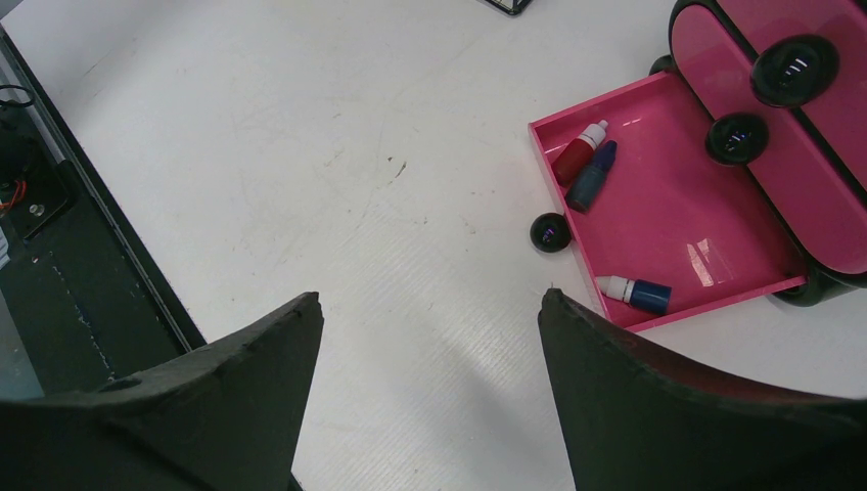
Does the round black knob seen at (795, 69) lie within pixel columns 0 to width / 2?
(A) no (B) yes
A

Would the blue-capped marker seen at (588, 184) need a longer hook than the round black knob seen at (795, 69) to pull it in to the camera?
(A) yes (B) no
A

Would the round black knob seen at (795, 69) need a longer hook than the blue-capped marker seen at (588, 184) to pull it in to the camera?
(A) yes (B) no
B

If this image were displayed mirrored, would the blue-capped marker seen at (588, 184) show up on the right or left half?
(A) left (B) right
A

Which side of the round black knob seen at (795, 69), left or right in the image, would need padding to protect it from a sideways knock against the blue-capped marker seen at (588, 184)?
(A) right (B) left
B

Is it false that the shallow glossy pink plastic drawer seen at (769, 20) sits right of the photo's centre?
(A) yes (B) no
B

